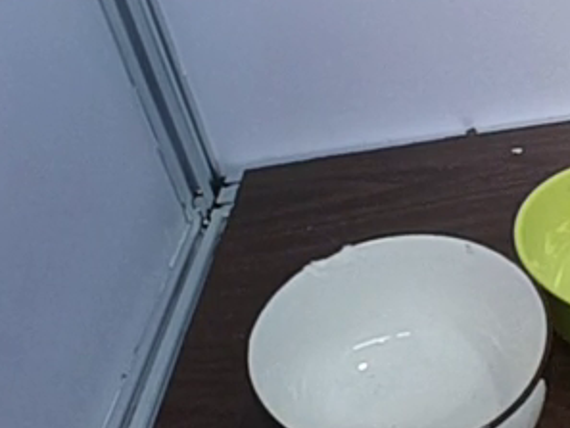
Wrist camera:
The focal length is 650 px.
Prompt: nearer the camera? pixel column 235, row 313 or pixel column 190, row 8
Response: Pixel column 235, row 313

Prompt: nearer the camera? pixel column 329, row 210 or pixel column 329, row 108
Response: Pixel column 329, row 210

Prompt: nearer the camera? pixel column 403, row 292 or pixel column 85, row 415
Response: Pixel column 403, row 292

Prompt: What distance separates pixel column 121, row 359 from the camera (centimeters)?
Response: 39.8 centimetres

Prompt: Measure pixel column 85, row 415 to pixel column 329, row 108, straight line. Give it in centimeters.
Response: 29.0 centimetres

